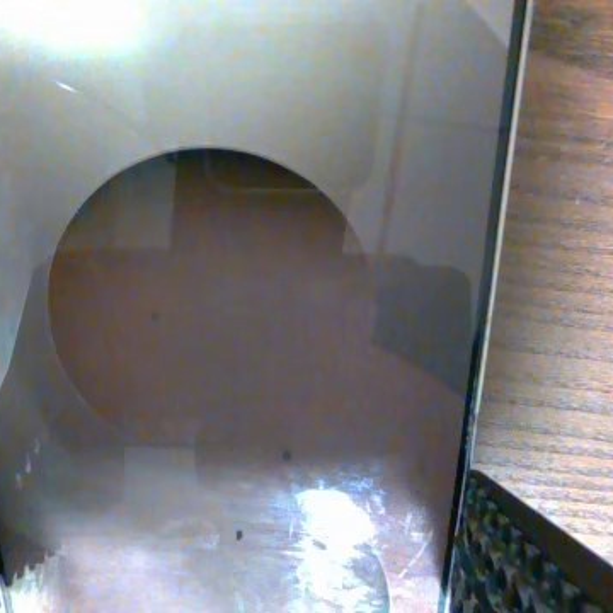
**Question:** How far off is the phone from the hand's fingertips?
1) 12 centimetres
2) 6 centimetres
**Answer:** 2

